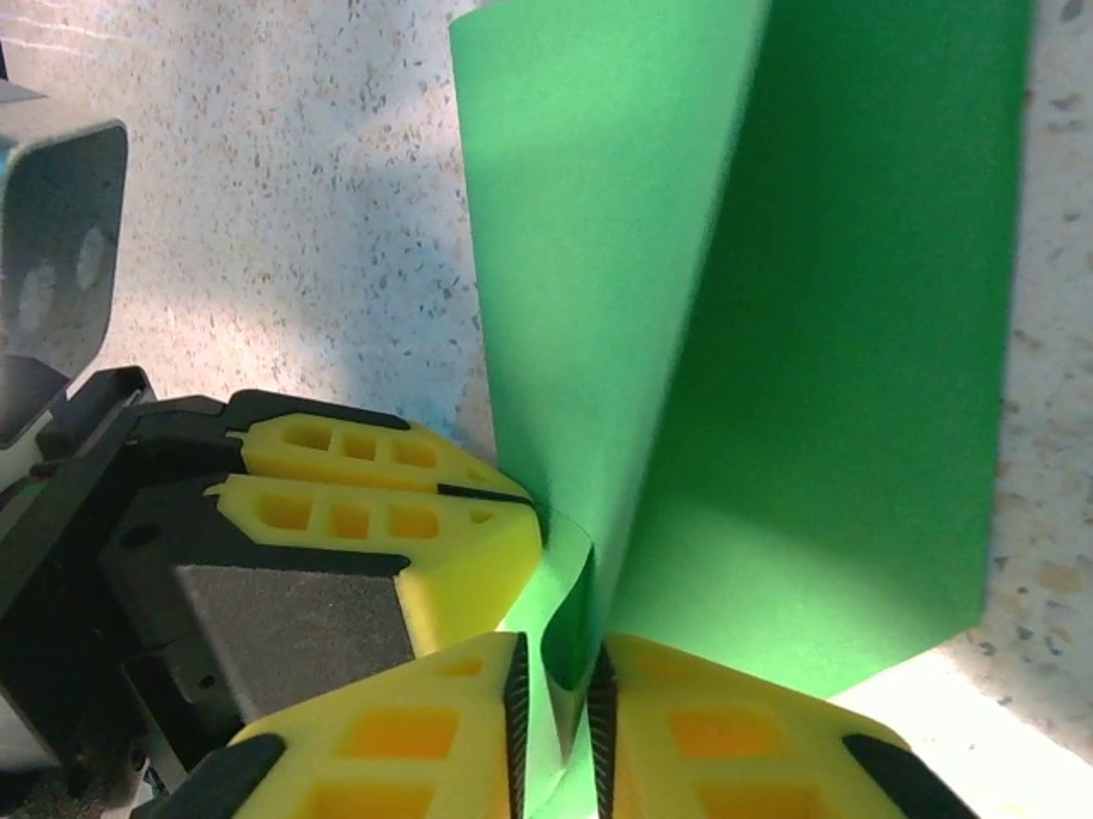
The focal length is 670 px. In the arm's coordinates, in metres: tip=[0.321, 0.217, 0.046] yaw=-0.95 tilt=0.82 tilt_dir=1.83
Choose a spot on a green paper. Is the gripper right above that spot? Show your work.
Green paper: pixel (806, 422)
Spot straight below the gripper: (699, 585)
Offset right in the picture: about 0.017 m
Offset up in the picture: about 0.032 m
Picture right, in the arm's axes = (cos(yaw), sin(yaw)) = (cos(-0.95), sin(-0.95)) = (0.582, -0.813)
Picture up, in the arm's axes = (-sin(yaw), cos(yaw)) = (0.813, 0.582)
Move = offset right * picture right + offset up * picture up = 0.017 * (0.582, -0.813) + 0.032 * (0.813, 0.582) = (0.036, 0.005) m
Goal = tip + move = (0.321, 0.217) + (0.036, 0.005) = (0.357, 0.222) m
Distance to move = sqrt(0.036^2 + 0.005^2) = 0.036 m
Lined up (within 0.02 m)? 0.036 >= 0.02, so no
